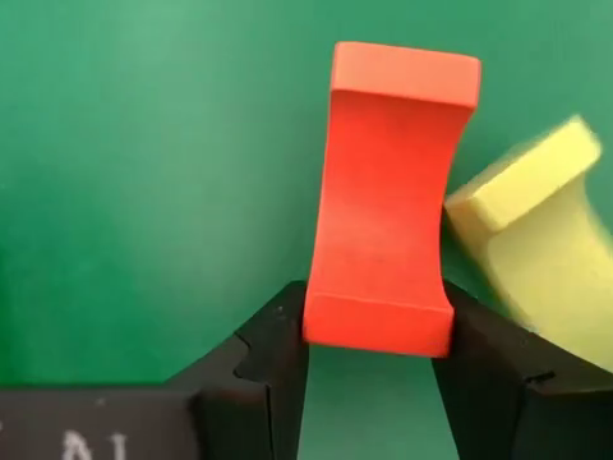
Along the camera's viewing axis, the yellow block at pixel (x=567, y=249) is 10.5cm out.
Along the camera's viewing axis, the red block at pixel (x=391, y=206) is 9.3cm out.
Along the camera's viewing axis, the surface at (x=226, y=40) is 12.3cm out.
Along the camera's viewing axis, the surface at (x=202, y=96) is 12.2cm out.
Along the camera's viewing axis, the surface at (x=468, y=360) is 7.6cm out.
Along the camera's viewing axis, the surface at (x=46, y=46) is 12.3cm out.
